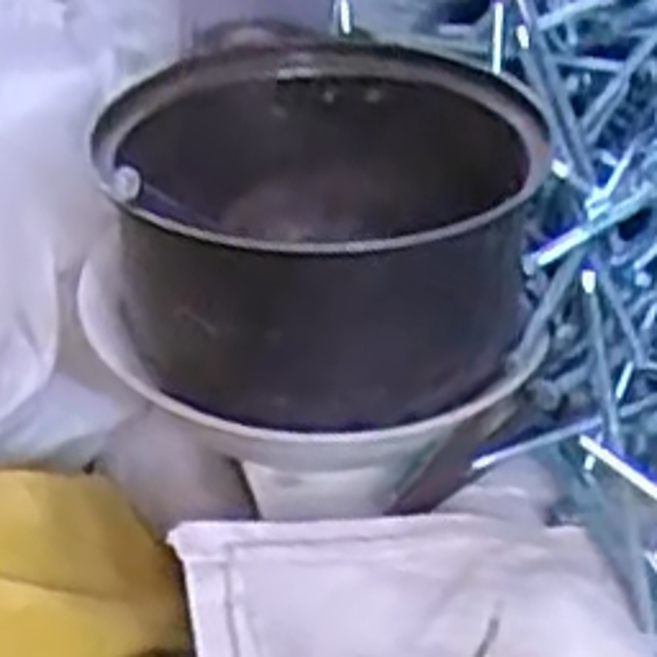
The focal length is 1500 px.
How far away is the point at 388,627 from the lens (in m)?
0.509

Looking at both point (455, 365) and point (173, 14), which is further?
point (173, 14)

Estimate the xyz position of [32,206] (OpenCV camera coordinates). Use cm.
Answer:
(-12.4, -5.0, 63.2)

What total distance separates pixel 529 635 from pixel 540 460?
3.81 inches

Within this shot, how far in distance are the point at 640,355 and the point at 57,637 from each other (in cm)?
25.2

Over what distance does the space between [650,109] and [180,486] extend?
0.256m

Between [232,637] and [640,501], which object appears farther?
[640,501]

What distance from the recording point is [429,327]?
0.511 m

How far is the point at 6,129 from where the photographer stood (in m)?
0.636

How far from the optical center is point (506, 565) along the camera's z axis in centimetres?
54.3

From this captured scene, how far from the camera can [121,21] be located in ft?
2.313

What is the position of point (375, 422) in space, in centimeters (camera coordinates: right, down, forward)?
(1.7, 3.3, 52.6)

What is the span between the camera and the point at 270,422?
1.711ft

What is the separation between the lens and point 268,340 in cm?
49.8

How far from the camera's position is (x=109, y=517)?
0.628 m

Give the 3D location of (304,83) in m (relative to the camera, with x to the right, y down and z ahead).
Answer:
(-0.009, -0.093, 0.586)

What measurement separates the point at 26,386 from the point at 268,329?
0.163m

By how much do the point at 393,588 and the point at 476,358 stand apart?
87 mm

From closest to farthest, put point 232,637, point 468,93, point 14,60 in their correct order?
point 232,637 → point 468,93 → point 14,60

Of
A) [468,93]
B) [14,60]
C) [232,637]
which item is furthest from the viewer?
[14,60]

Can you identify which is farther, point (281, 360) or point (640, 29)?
point (640, 29)

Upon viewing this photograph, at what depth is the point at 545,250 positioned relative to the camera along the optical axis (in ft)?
1.887

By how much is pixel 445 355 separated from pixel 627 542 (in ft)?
0.379
